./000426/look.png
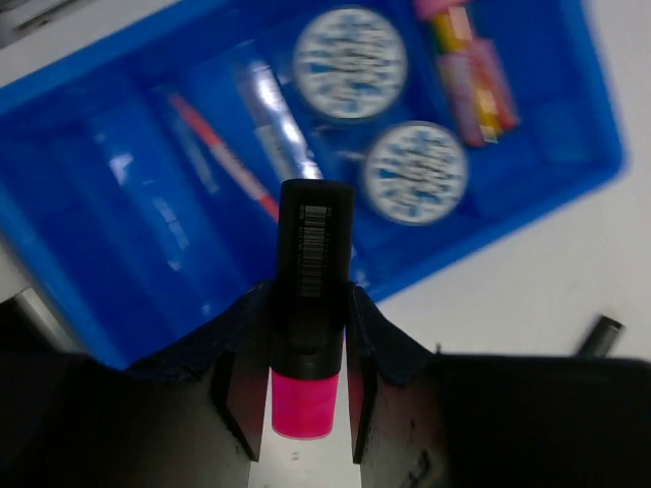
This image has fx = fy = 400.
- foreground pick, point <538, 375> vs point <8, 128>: Point <538, 375>.
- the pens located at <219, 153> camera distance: 28.8 cm.
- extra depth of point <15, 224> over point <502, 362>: 18.2 cm.
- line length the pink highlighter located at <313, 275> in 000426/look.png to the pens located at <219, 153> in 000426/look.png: 18.4 cm.
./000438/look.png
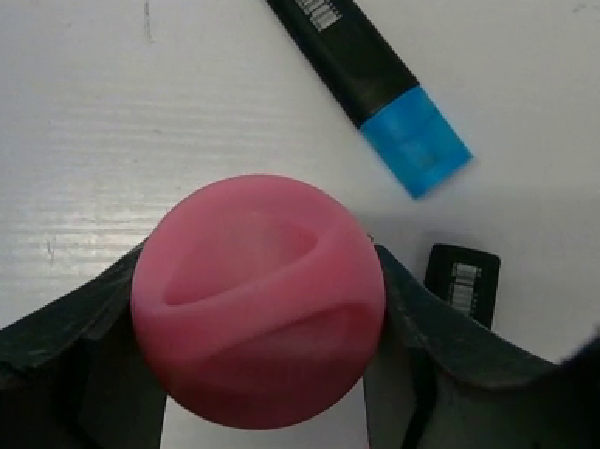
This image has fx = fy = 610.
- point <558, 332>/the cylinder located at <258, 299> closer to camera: The cylinder located at <258, 299>.
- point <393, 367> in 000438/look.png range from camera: 9.5 cm.
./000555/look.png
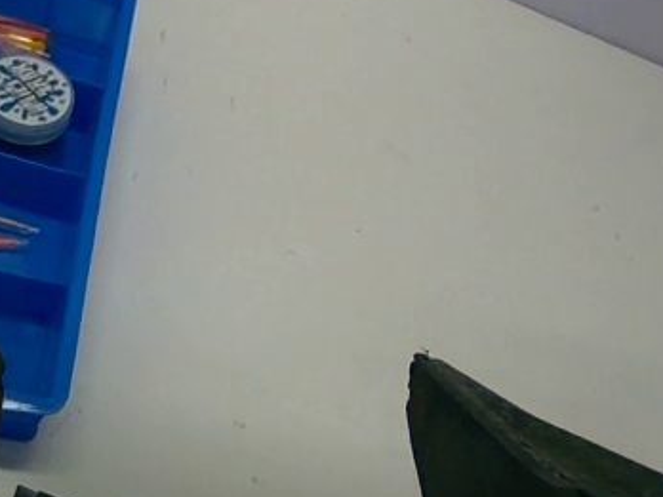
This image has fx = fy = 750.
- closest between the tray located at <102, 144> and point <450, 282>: The tray located at <102, 144>.
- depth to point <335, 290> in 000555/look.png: 63.5 cm.
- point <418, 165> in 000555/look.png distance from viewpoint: 76.1 cm.
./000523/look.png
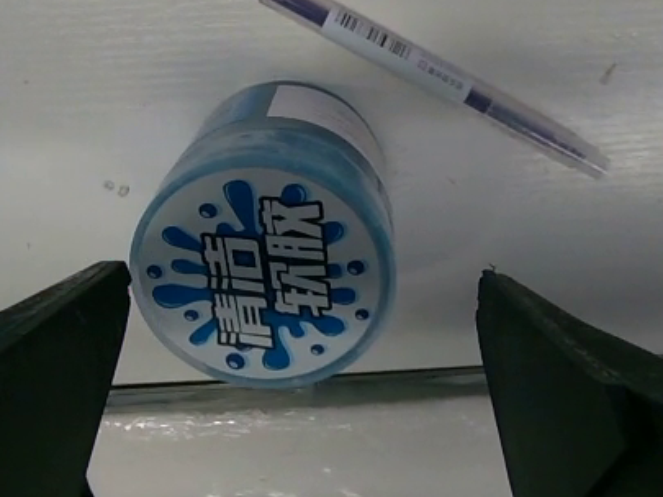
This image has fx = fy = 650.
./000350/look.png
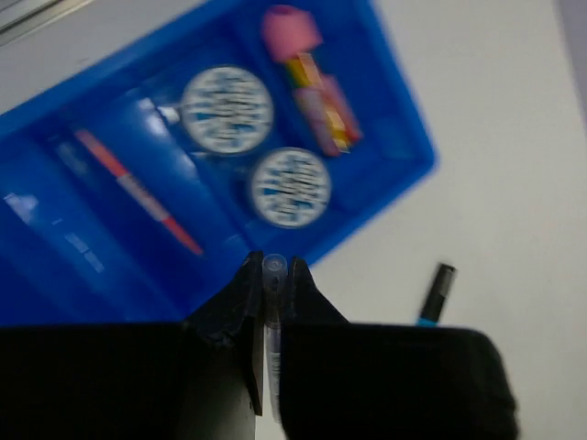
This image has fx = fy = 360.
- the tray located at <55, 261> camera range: 29.2 cm.
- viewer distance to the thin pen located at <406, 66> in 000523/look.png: 19.3 cm.
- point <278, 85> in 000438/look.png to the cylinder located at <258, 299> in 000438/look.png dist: 13.6 cm.
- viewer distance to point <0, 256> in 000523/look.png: 23.1 cm.
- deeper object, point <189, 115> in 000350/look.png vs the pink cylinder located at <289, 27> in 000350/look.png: The pink cylinder located at <289, 27> in 000350/look.png.
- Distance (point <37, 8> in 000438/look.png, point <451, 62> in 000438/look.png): 15.8 cm.
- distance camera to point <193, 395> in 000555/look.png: 52.6 cm.
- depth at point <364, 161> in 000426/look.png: 24.5 cm.
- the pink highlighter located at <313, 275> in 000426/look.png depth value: 13.8 cm.
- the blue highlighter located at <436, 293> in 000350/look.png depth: 44.3 cm.
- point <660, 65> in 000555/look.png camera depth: 110.8 cm.
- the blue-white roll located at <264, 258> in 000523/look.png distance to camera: 15.0 cm.
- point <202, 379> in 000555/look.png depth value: 53.5 cm.
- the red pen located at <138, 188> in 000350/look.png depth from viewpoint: 30.2 cm.
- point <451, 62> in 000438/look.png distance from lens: 22.2 cm.
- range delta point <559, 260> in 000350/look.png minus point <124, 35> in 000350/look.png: 25.3 cm.
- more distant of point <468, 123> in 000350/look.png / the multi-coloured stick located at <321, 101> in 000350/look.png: Point <468, 123> in 000350/look.png.
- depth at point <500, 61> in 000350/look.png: 43.2 cm.
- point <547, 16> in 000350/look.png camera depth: 44.6 cm.
